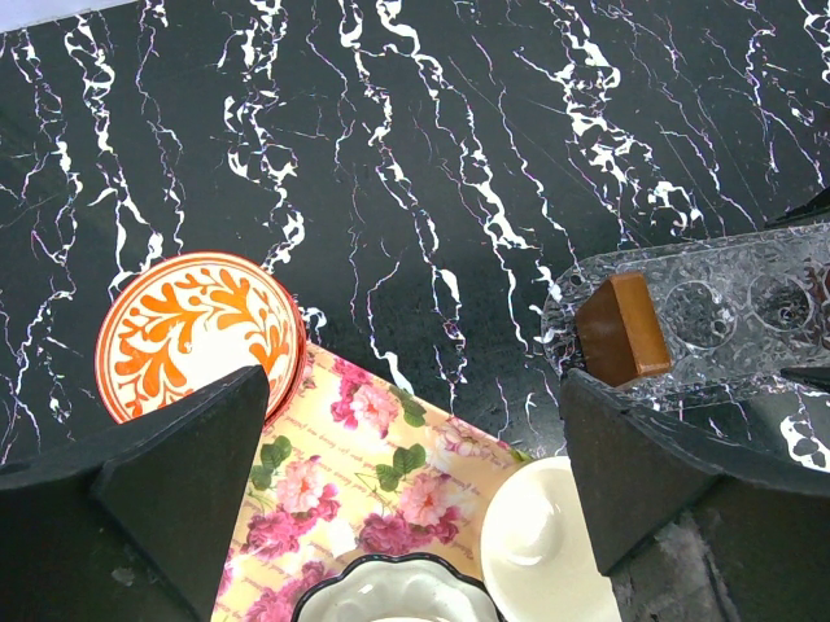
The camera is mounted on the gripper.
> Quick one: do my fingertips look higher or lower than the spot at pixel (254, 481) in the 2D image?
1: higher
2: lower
1
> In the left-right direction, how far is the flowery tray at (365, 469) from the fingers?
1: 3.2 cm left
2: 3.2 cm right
1
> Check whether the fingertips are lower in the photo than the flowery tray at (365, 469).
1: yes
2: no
2
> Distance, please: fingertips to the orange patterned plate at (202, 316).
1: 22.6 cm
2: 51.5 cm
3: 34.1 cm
1
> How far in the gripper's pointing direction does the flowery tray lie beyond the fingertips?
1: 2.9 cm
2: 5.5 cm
2
